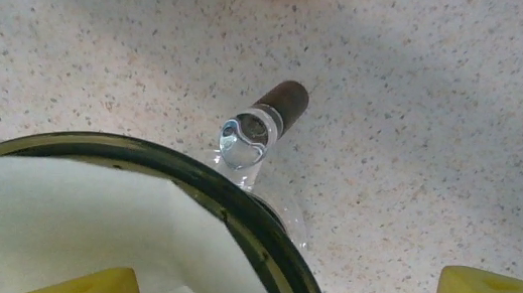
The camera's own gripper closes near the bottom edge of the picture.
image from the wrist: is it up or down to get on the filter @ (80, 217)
up
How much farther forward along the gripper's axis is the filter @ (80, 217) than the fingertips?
1.3 centimeters
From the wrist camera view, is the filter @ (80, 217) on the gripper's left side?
yes
